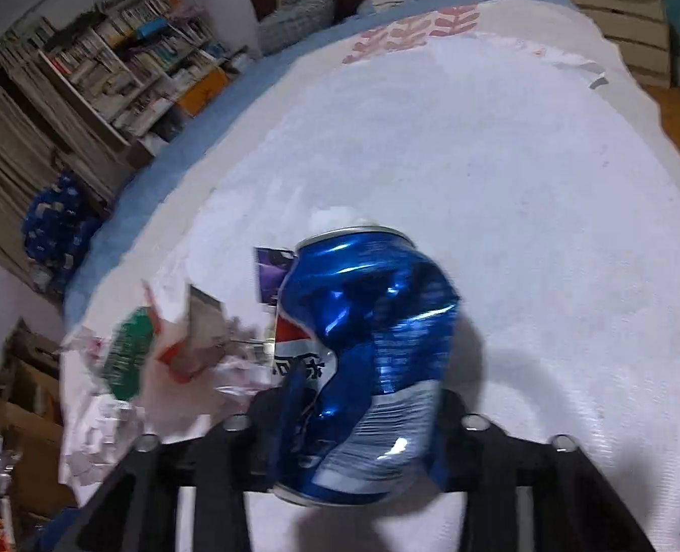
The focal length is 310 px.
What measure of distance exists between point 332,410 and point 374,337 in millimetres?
26

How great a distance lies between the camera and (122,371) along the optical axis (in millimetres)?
139

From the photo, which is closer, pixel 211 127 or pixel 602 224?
pixel 602 224

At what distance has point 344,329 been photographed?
0.097 meters

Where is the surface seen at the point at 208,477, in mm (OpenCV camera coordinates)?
(-30, 44, 54)

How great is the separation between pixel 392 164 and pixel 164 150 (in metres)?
1.533

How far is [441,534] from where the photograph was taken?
0.082 metres

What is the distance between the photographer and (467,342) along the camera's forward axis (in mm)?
126

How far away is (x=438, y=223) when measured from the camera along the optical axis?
6.90 inches

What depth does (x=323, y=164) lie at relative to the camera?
0.319 m

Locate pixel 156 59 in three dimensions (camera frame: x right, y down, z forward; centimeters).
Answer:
(-137.9, -161.8, 157.2)

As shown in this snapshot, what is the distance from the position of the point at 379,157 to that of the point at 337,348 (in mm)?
217

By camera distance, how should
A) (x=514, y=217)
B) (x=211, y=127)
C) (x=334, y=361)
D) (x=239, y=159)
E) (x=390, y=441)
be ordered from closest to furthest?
(x=390, y=441), (x=334, y=361), (x=514, y=217), (x=239, y=159), (x=211, y=127)

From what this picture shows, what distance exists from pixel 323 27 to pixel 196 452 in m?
1.783

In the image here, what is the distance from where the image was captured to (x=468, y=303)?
5.35 inches

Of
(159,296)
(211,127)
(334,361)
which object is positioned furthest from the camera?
(211,127)

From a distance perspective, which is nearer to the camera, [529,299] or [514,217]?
[529,299]

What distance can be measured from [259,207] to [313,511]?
0.295 metres

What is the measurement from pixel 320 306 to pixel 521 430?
0.090 metres

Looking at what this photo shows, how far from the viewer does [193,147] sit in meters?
0.845

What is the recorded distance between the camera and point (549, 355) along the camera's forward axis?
0.102m

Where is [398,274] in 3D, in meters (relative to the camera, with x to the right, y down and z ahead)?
(0.019, 0.000, 0.097)
